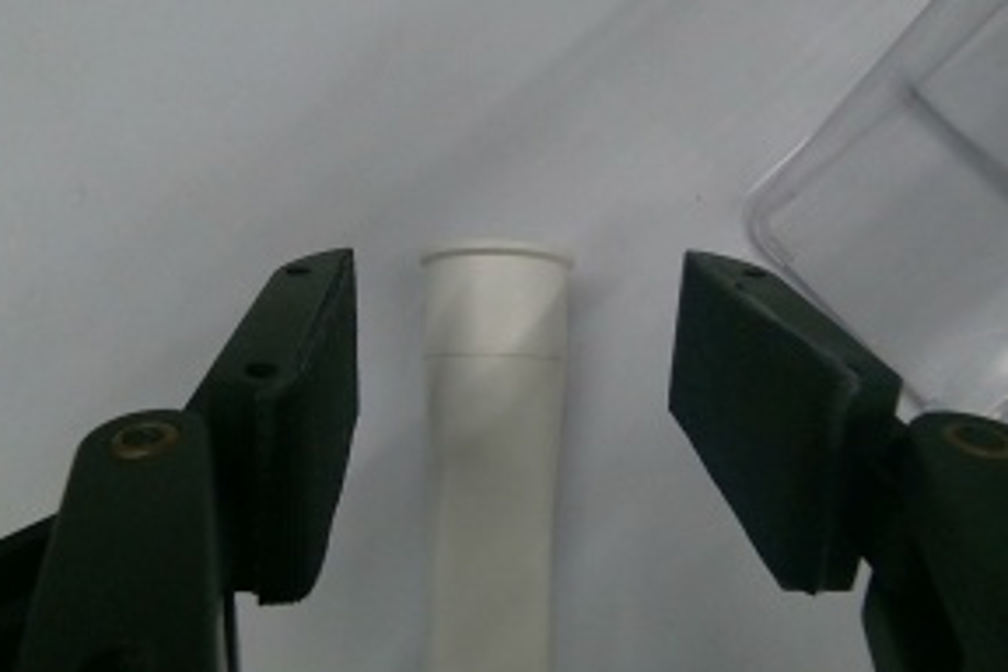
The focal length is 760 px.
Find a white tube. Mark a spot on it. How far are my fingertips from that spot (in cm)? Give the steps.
Where the fingertips would meet: at (534, 355), depth ~ 11.4 cm
White tube: at (491, 463), depth ~ 11.7 cm
Ahead = object depth - fingertip depth = 11.7 - 11.4 = 0.3 cm
Right of the fingertips ~ -0.6 cm
Down from the fingertips ~ 1.7 cm
Total distance = sqrt(ahead**2 + right**2 + down**2) = sqrt(0.3**2 + (-0.6)**2 + 1.7**2) = 1.8 cm
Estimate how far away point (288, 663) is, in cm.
13.7
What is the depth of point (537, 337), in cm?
12.1
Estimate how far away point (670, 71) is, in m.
0.150
